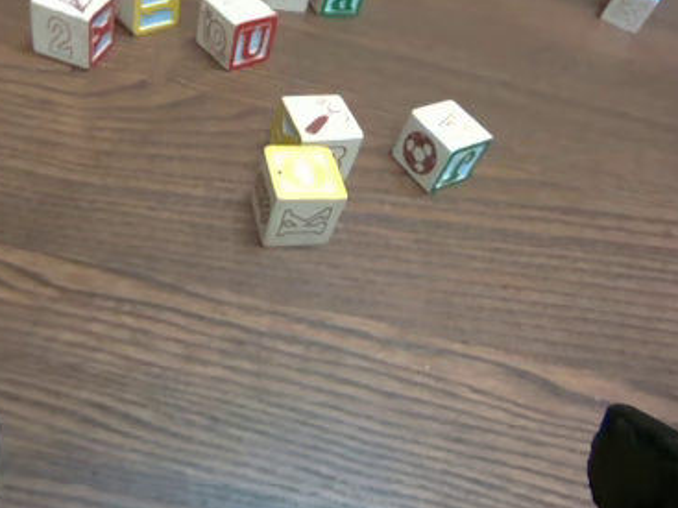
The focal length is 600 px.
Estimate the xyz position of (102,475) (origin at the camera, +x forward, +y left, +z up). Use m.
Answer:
(0.176, 0.071, -0.067)

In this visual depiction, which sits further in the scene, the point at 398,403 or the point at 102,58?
the point at 102,58

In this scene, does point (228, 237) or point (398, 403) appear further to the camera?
point (228, 237)

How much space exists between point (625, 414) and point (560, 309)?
19.7cm

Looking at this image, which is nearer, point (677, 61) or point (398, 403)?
point (398, 403)

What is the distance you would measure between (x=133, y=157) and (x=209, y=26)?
0.098 metres

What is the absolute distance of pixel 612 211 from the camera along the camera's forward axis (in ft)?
1.110

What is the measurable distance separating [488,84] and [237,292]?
0.241 meters

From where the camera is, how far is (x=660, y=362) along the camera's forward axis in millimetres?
276

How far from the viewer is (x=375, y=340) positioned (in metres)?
0.237

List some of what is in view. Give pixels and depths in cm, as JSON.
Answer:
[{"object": "yellow-topped cube", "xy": [302, 193], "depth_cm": 23.3}]

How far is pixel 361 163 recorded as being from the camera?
11.94 inches

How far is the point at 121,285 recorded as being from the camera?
0.715ft

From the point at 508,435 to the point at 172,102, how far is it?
212 mm

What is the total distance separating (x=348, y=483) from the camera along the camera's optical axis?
19.9cm

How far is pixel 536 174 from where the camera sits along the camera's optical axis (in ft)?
1.117

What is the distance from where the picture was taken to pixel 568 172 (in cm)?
35.0

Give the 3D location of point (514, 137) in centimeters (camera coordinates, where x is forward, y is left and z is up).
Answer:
(35.8, -10.0, 6.8)
